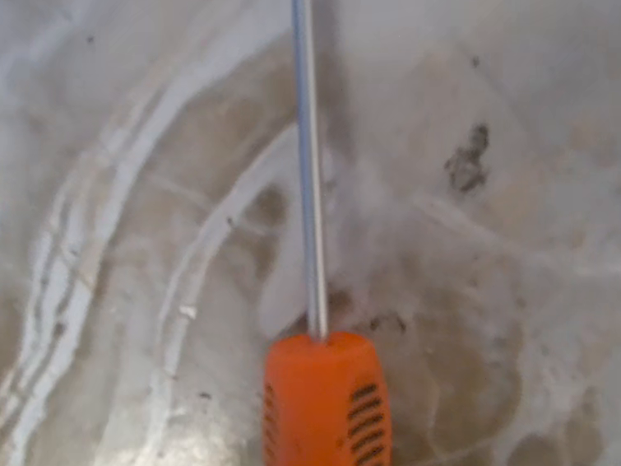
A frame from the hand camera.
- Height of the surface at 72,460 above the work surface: 0.0cm
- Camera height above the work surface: 8.2cm
